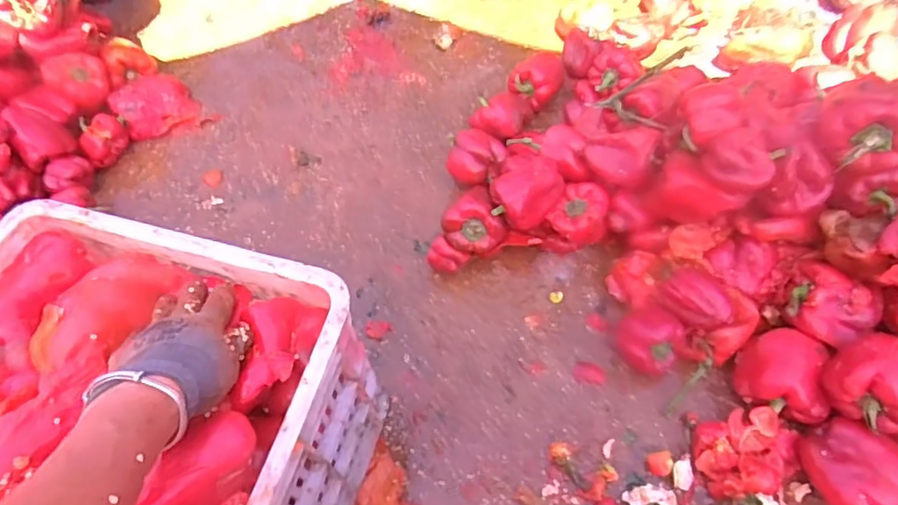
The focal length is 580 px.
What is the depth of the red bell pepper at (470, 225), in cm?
78.9
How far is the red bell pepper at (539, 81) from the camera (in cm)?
96.0
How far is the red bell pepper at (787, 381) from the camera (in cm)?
67.1
